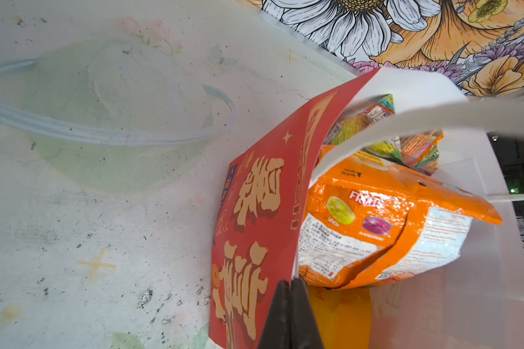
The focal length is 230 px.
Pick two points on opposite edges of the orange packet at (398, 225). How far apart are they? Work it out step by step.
Physical size ≈ 8.7 cm
Opposite edges: (378, 283), (417, 172)
Size in pixels = √((417 − 378)² + (283 − 172)²) = 118 px
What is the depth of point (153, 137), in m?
0.304
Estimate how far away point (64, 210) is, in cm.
24.3
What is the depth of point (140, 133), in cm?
29.7
